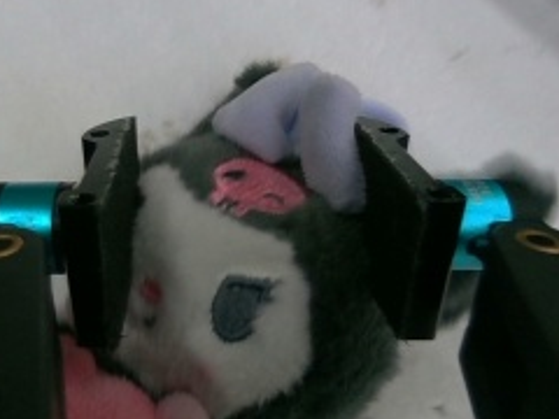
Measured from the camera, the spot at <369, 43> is 17.5 centimeters away.
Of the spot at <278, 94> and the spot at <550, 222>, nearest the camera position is the spot at <278, 94>.
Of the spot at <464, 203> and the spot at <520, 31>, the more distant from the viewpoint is the spot at <520, 31>.
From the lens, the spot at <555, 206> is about 15.5 centimeters away.
